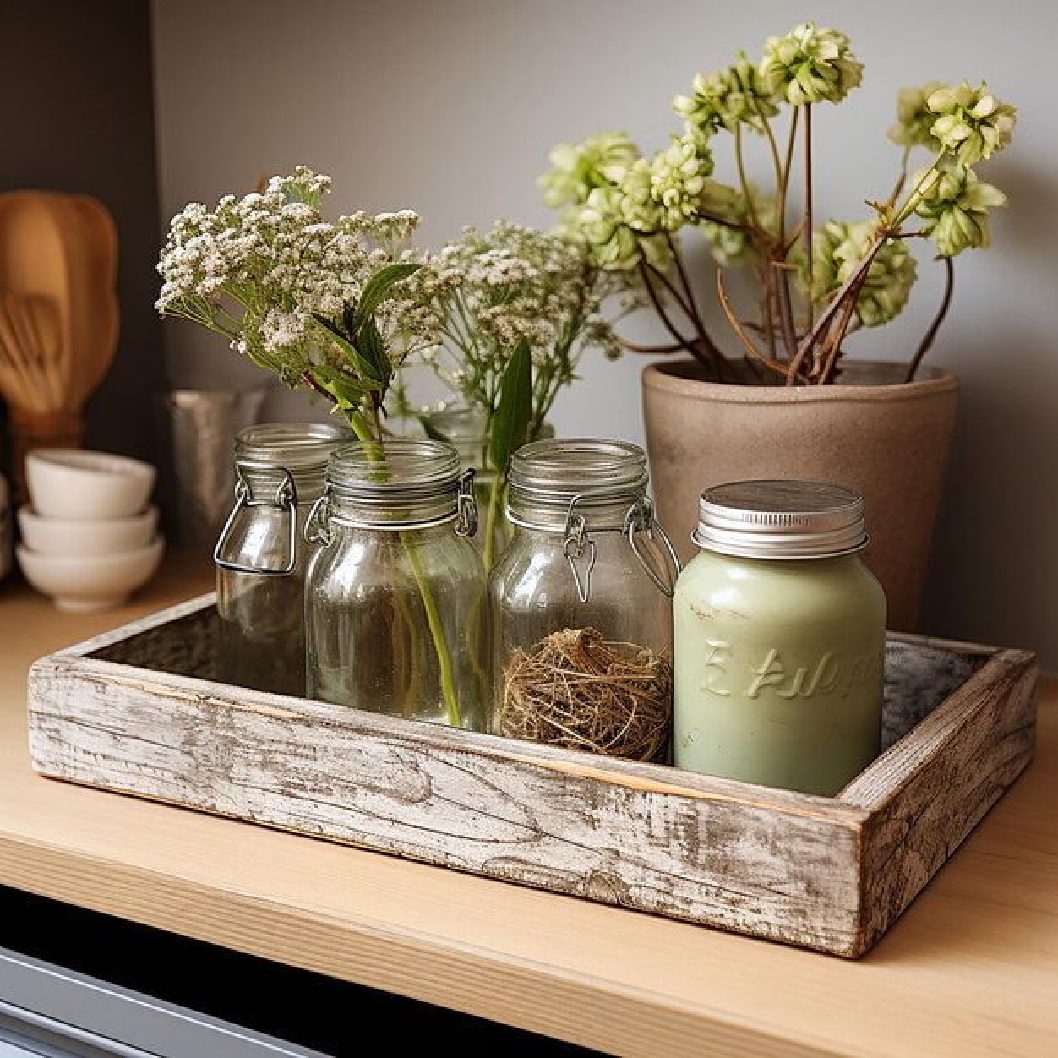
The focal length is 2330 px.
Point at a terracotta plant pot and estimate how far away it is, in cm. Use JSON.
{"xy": [812, 445], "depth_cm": 118.0}
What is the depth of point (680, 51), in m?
1.350
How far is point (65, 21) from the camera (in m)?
1.507
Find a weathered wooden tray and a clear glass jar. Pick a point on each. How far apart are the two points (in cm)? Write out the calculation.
Weathered wooden tray: pixel (550, 790), depth ≈ 100.5 cm
Clear glass jar: pixel (583, 604), depth ≈ 109.1 cm
Offset in the image plane ≈ 7.9 cm
Depth offset = 109.1 − 100.5 = 8.6 cm
Straight-line distance = √(offset in the image plane² + depth offset²) = √(7.9² + 8.6²) = 11.7 cm
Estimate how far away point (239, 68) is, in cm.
152.9
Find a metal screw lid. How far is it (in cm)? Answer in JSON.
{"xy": [781, 519], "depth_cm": 101.1}
